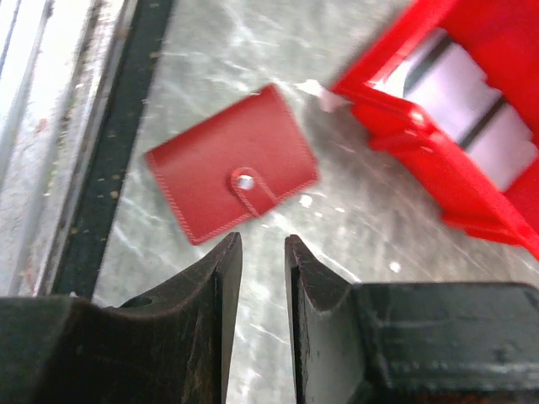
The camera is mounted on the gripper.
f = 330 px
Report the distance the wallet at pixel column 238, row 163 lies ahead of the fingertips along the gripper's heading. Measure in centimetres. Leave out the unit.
8.3
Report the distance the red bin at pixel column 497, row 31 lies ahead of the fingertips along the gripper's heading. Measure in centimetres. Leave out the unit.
15.9
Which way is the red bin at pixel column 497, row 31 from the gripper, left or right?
right
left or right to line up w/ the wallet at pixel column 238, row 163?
left
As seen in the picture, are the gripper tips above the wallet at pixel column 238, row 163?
no
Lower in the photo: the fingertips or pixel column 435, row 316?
pixel column 435, row 316
